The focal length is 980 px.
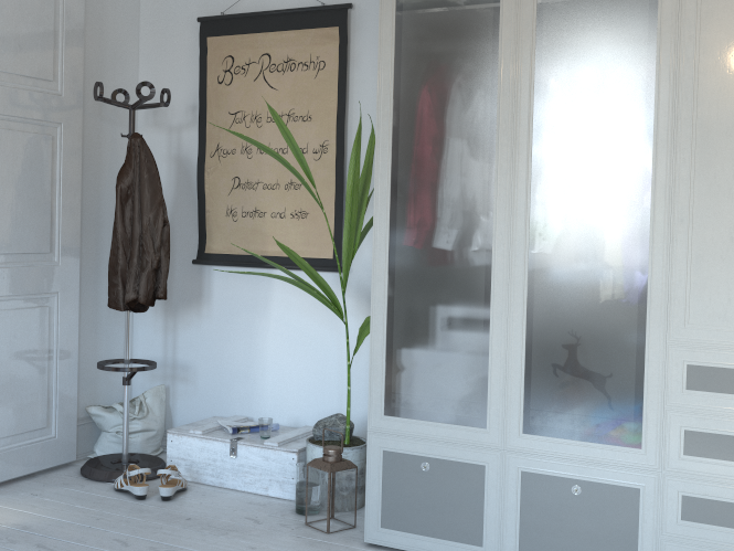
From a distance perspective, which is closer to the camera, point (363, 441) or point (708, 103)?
point (708, 103)

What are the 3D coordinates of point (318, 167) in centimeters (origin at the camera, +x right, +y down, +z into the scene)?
(-21, -47, 419)

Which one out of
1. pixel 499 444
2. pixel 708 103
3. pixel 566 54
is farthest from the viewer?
pixel 566 54

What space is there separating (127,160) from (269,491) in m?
1.48

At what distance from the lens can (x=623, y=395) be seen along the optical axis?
5.31 metres

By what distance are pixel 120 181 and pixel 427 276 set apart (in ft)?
8.72

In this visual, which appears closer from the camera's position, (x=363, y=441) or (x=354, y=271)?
(x=363, y=441)

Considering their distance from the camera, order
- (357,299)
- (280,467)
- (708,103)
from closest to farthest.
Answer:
(708,103), (280,467), (357,299)

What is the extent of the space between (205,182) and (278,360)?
34.6 inches

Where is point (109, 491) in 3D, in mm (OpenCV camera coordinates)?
(-1027, 864, 3884)

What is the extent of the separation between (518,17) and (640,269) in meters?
2.63

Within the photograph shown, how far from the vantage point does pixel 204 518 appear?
11.8ft

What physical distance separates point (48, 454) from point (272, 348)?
1.06 meters

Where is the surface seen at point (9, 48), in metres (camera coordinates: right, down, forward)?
(-1.42, -0.90, 3.79)

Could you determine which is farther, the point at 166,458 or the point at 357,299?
the point at 166,458

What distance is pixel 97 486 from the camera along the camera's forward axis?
3.95m

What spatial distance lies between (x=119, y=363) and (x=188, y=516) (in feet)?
3.05

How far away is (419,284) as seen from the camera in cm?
621

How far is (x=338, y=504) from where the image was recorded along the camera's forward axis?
3.50 metres

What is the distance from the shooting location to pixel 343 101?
4.13 metres

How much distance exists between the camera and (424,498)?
326cm

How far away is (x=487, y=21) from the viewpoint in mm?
6211

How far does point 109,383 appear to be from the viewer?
457cm
